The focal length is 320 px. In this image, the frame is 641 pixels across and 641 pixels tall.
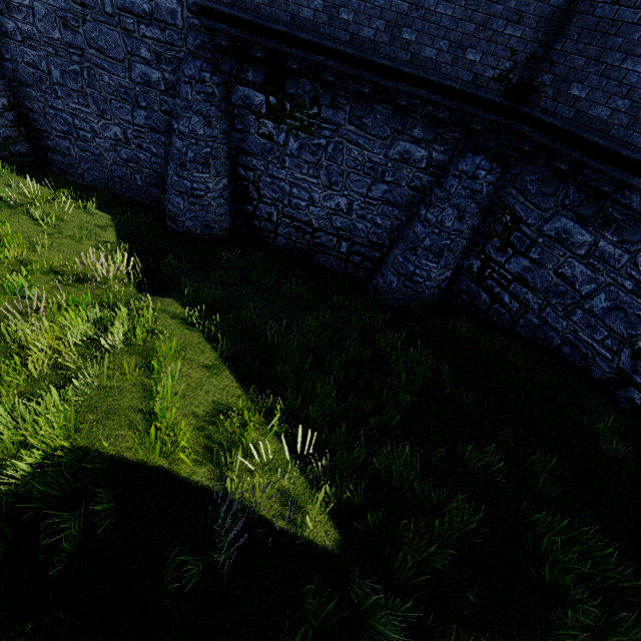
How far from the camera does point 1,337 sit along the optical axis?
589cm

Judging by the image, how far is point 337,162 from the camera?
32.7 feet

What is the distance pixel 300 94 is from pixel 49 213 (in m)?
8.80

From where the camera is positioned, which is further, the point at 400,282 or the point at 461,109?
the point at 400,282

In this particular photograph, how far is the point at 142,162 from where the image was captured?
1191 centimetres

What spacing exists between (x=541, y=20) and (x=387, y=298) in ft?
23.4

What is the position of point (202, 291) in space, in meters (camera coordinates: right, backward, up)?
(-3.23, -8.79, 0.78)

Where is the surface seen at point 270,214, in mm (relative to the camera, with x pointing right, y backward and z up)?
(-1827, -11812, 3894)

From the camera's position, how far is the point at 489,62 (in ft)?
23.6

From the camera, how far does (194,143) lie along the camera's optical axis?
982cm

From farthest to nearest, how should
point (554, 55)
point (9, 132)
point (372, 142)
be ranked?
1. point (9, 132)
2. point (372, 142)
3. point (554, 55)

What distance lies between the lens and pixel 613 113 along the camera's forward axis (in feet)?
20.1

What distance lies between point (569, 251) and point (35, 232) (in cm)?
1439

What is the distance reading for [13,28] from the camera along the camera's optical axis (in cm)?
1011

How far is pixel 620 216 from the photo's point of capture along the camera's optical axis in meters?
6.71

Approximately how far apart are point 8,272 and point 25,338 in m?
3.35

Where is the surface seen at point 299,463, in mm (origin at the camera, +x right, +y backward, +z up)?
(-328, -5121, -2280)

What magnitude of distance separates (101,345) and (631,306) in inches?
427

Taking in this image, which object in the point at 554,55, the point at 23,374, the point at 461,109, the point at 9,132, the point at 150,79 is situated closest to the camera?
the point at 23,374

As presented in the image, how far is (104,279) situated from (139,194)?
5.79 m

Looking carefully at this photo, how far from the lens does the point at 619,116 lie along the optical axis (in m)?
6.06

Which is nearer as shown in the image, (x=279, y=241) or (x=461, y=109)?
(x=461, y=109)

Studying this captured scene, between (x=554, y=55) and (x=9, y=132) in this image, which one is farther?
(x=9, y=132)
